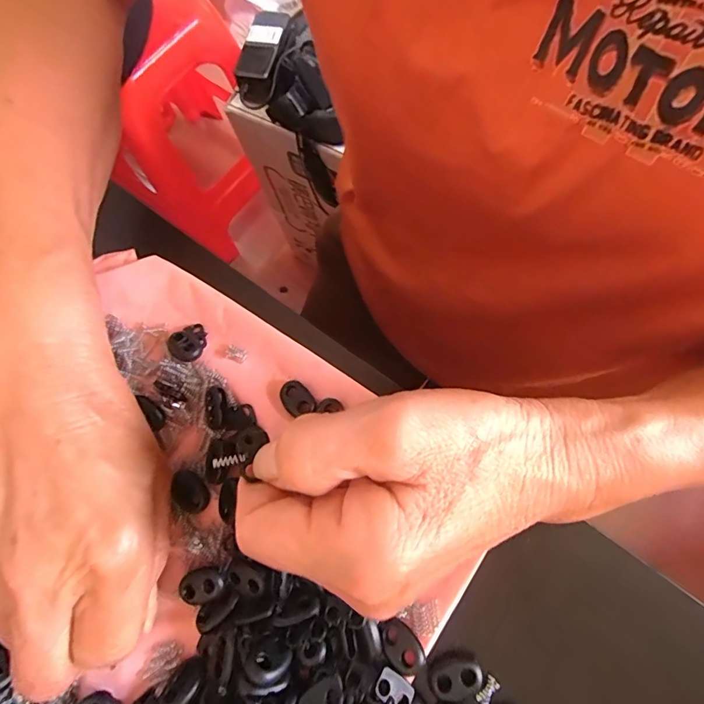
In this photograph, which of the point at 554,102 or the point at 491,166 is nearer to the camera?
the point at 554,102

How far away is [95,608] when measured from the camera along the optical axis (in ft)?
0.512

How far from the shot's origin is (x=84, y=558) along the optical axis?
0.490 feet

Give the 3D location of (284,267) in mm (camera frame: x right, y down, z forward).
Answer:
(-164, -204, 1074)

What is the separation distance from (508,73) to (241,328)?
0.559ft

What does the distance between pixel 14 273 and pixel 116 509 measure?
97mm

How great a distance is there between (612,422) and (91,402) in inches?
7.39

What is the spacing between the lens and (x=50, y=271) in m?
0.173

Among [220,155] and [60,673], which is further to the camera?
[220,155]

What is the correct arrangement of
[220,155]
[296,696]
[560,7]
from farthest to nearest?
[220,155] → [296,696] → [560,7]

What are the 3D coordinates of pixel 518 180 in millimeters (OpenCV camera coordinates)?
(73, -75, 195)

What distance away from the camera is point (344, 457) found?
12.9cm

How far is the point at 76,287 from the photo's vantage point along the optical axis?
0.178m

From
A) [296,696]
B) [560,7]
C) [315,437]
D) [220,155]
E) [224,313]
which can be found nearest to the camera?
[315,437]

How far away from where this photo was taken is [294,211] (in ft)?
2.797

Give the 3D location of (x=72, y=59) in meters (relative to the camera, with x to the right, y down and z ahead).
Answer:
(-0.125, -0.131, 0.198)

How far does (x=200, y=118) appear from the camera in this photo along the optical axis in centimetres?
125.2

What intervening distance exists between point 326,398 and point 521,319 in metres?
0.126

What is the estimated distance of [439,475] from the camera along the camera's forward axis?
12.9cm

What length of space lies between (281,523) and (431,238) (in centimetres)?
20.2

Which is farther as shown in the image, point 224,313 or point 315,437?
point 224,313

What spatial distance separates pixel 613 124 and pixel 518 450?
122 mm

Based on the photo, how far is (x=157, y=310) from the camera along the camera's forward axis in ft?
0.829
